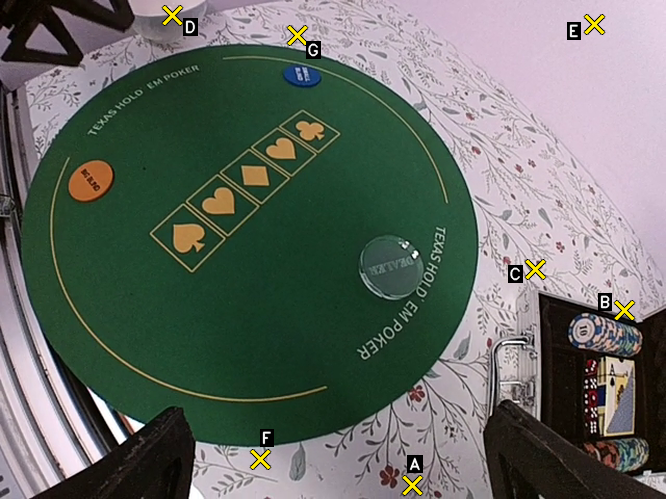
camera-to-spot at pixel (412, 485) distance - 23.6 centimeters
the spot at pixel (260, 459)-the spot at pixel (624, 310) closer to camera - the spot at pixel (260, 459)
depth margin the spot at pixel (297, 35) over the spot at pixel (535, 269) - 10.7 centimeters
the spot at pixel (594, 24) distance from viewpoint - 36.9 centimeters
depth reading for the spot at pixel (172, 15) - 35.0 centimeters
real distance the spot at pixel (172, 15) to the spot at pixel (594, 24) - 61.1 centimeters
